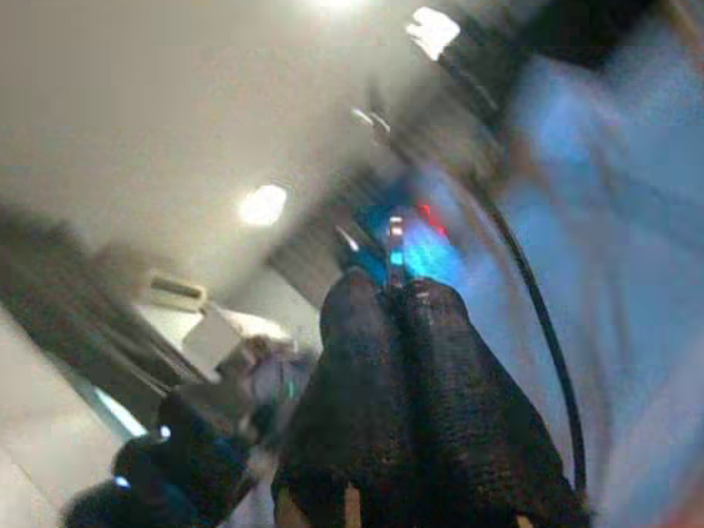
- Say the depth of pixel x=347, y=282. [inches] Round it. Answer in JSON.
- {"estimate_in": 4}
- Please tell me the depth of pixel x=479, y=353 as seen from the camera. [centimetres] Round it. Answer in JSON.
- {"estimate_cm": 7}
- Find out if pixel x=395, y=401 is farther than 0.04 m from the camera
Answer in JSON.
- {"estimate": true}
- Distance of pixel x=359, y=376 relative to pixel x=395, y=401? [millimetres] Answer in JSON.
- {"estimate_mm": 6}
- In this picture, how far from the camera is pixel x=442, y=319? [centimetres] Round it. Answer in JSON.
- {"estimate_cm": 8}
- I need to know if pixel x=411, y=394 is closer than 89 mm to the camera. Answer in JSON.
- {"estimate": true}
